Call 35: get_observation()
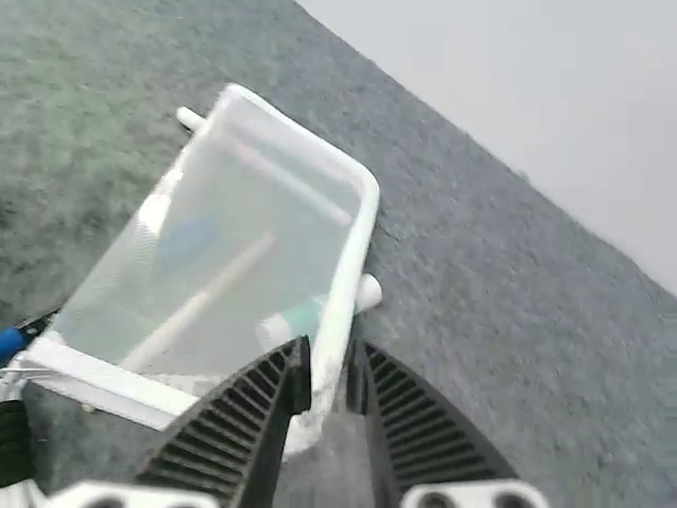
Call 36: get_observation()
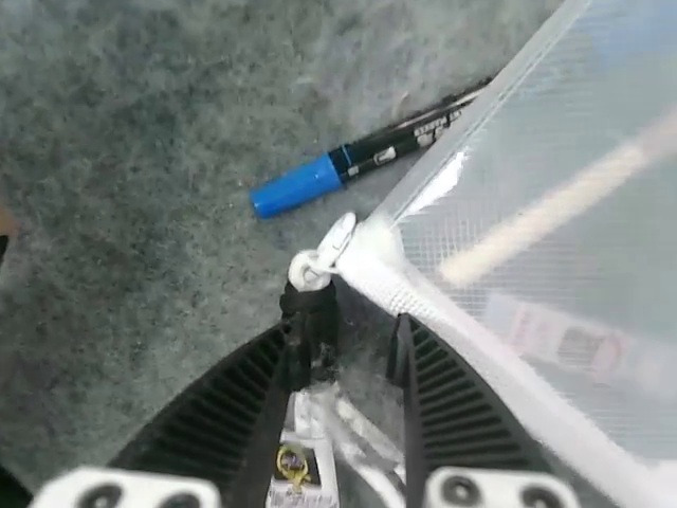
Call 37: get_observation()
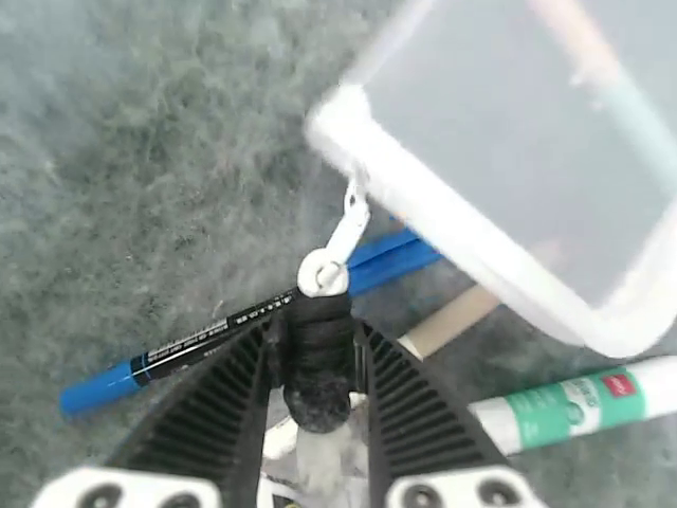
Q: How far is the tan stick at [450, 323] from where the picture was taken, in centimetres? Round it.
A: 17 centimetres.
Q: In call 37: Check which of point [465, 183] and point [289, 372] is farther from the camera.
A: Point [465, 183].
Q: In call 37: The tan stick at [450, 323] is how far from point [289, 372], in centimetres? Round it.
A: 7 centimetres.
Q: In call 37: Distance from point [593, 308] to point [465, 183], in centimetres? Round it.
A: 7 centimetres.
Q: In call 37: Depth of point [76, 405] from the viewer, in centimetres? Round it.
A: 16 centimetres.
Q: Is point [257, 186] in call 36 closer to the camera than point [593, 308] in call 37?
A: Yes.
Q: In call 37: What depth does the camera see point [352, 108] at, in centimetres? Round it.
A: 17 centimetres.
